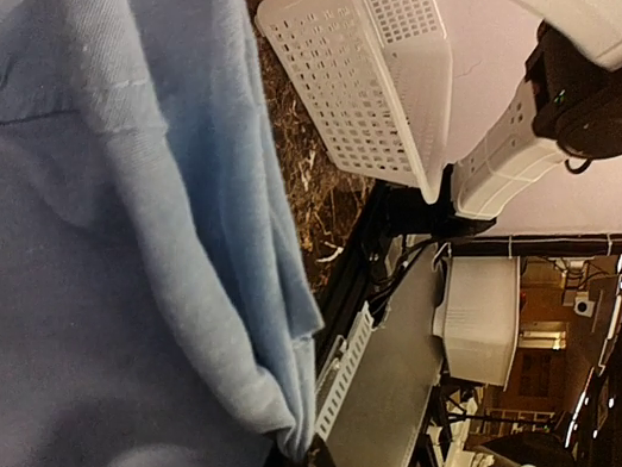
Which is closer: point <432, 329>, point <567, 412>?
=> Point <432, 329>
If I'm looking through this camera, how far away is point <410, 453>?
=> 0.688 m
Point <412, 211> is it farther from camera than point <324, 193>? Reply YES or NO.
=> YES
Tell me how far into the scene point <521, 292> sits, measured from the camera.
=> 0.785 m
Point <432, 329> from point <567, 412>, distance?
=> 3.673 m
